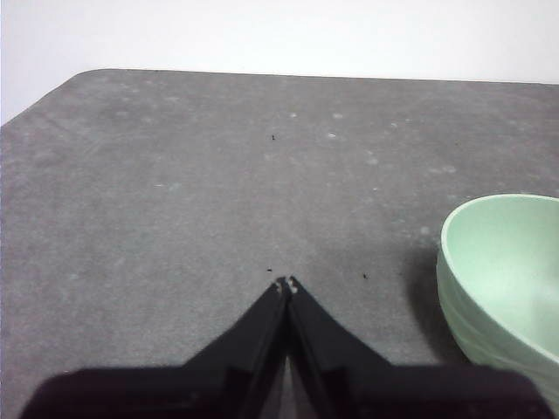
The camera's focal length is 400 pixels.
1. Let me know the depth of the green bowl located at (507, 279). Answer in a sentence.
The picture puts the green bowl located at (507, 279) at a depth of 281 millimetres.
2. How far is the spot at (488, 77) from where the picture was taken? Answer in a sentence.
Looking through the camera, the spot at (488, 77) is about 779 millimetres away.
3. Need to know the nearer one: the spot at (296, 309) or the spot at (351, 84). Answer in a sentence.
Of the spot at (296, 309) and the spot at (351, 84), the one in front from the camera's view is the spot at (296, 309).
